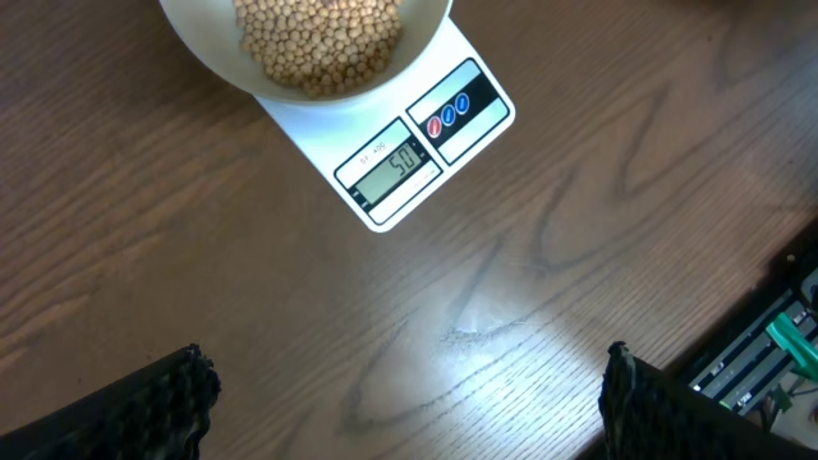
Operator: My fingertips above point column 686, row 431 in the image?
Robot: yes
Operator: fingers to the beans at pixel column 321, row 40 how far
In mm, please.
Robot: 255
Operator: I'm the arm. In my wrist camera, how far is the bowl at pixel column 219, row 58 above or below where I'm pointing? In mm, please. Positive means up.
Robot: +56
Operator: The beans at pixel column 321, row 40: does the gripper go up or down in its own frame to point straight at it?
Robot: up
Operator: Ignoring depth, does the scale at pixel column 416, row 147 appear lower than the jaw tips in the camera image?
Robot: no
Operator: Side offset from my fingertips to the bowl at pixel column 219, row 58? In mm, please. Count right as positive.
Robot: -114
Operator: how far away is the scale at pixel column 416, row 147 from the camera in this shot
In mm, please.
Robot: 321
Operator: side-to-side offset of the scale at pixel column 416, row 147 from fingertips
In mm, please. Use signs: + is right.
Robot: +3
